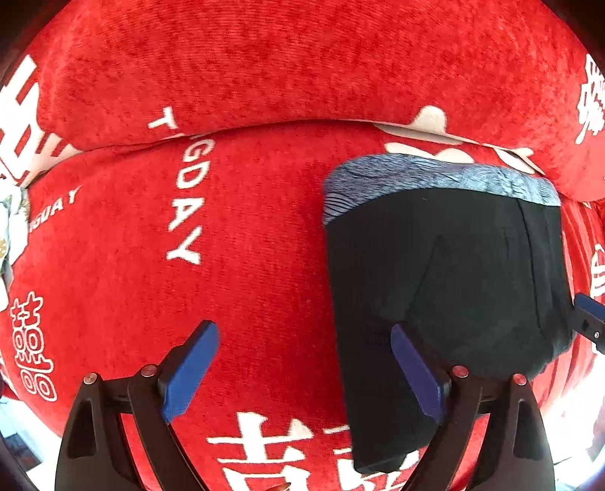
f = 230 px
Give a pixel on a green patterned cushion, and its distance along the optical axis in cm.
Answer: no green patterned cushion in view
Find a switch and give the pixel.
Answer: not in view
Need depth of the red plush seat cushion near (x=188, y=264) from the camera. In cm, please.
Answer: 18.1
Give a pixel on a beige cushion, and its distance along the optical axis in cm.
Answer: no beige cushion in view
